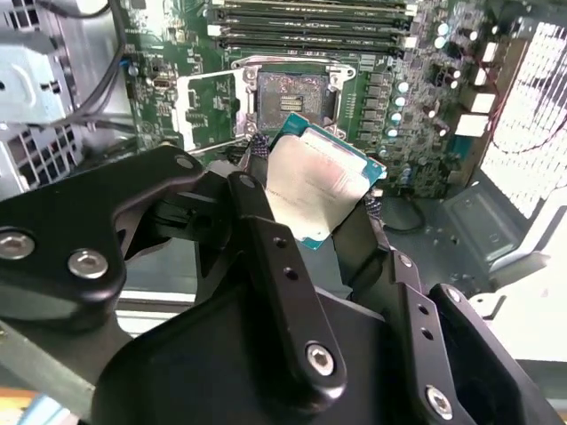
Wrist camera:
### What's the front-to-back distance from pixel (442, 385) to the cpu at (319, 181), relative to the camera?
(a) 1.0 inches (b) 1.4 inches (c) 2.9 inches (d) 2.0 inches
c

### Please compare pixel (387, 93) and pixel (381, 356) and say which is nearer to the camera.
(a) pixel (387, 93) (b) pixel (381, 356)
b

### Need to know the nearer one: pixel (51, 158) or pixel (565, 94).
(a) pixel (565, 94) (b) pixel (51, 158)
a

### Distance of pixel (92, 12) from the lens?
(a) 18.3 inches (b) 6.6 inches (c) 4.0 inches (d) 11.0 inches
d

### Give me the range from the camera to pixel (251, 47).
(a) 6.5 inches (b) 11.0 inches
b

### need distance pixel (92, 12) to the cpu at (319, 181)
(a) 22.0 inches (b) 2.2 inches (c) 10.3 inches (d) 4.8 inches
c

